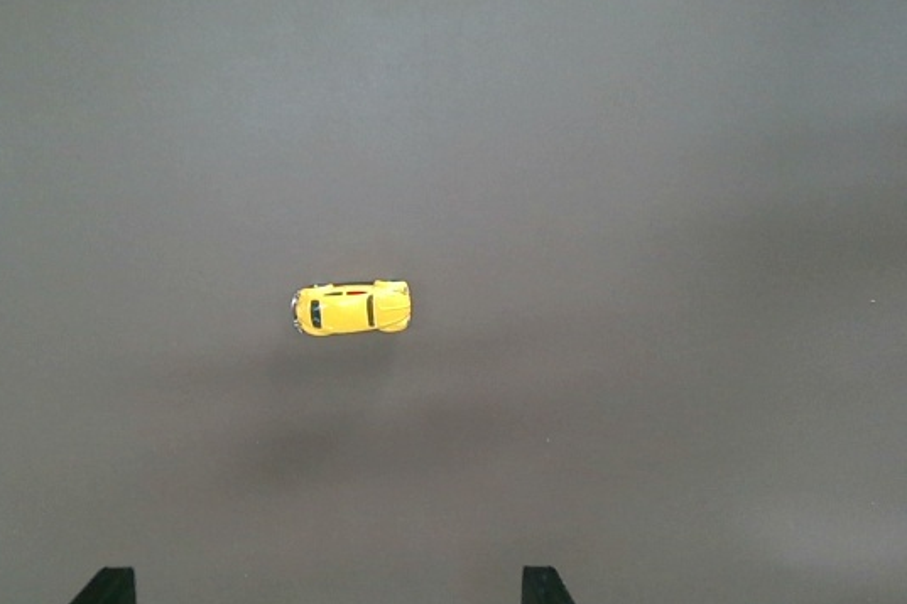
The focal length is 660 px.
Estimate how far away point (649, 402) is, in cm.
65.1
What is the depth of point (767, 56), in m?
0.581
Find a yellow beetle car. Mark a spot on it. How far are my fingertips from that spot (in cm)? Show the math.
Where the fingertips would meet: pixel (330, 576), depth ≈ 16.4 cm
Yellow beetle car: pixel (326, 309), depth ≈ 59.0 cm
Ahead = object depth - fingertip depth = 59.0 - 16.4 = 42.6 cm
Right of the fingertips ≈ -3.0 cm
Down from the fingertips ≈ -8.0 cm
Straight-line distance = √(ahead² + right² + down²) = √(42.6² + (-3.0)² + (-8.0)²) = 43.4 cm
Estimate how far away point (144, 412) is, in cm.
64.3
